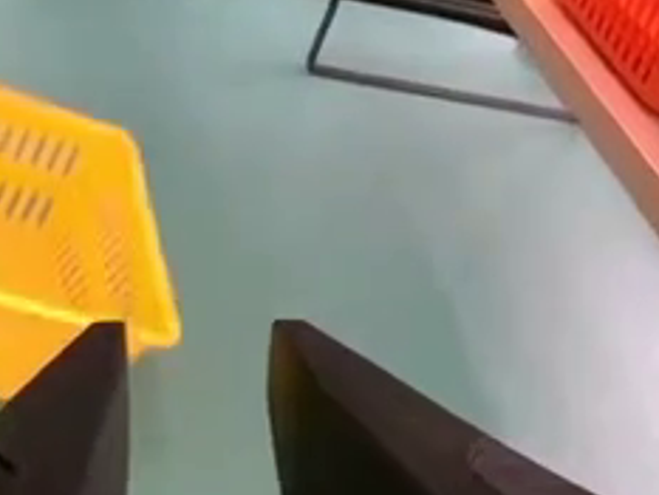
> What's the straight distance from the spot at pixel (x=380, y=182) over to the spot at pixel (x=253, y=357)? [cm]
16.3
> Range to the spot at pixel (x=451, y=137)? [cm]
57.5
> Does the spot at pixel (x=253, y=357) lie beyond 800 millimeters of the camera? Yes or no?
no
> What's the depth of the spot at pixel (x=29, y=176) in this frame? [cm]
34.3
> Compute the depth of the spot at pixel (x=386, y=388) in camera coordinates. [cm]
9.1
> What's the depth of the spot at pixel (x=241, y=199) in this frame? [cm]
45.9
